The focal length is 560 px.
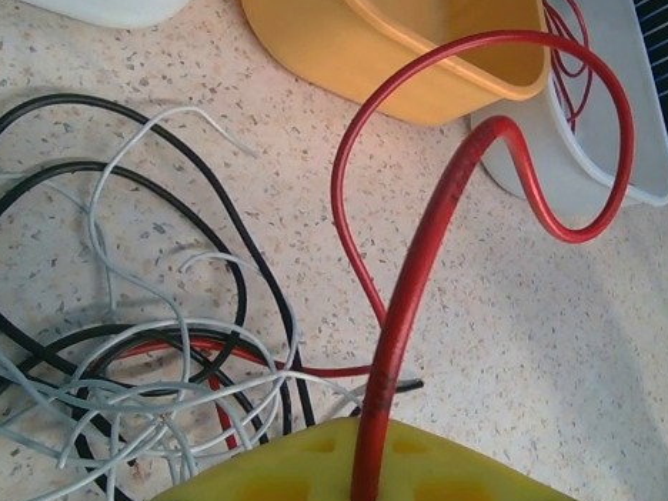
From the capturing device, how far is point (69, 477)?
163 mm

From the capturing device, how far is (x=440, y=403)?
266 mm

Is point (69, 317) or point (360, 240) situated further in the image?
point (360, 240)

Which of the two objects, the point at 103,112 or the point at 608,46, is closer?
the point at 103,112

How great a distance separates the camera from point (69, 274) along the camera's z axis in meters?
0.178

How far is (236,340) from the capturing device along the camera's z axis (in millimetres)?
194

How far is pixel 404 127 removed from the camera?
30.5cm

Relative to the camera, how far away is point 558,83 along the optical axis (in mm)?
442

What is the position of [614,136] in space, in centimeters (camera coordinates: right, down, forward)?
(21.4, -8.7, 41.2)

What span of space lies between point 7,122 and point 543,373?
29.5 cm

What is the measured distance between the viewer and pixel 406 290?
0.062m

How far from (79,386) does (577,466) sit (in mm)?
285

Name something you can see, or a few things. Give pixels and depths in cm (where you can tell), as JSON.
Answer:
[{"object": "orange tub", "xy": [398, 4], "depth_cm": 32.6}, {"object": "red cable", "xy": [430, 249]}]

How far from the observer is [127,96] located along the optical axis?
207 millimetres

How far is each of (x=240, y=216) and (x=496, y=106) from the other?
17.6 cm

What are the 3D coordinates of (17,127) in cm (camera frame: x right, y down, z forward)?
(-10.1, -3.9, 18.0)

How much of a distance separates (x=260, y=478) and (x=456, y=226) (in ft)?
0.843

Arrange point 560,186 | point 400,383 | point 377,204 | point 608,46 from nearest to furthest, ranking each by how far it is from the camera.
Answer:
point 400,383 → point 377,204 → point 560,186 → point 608,46
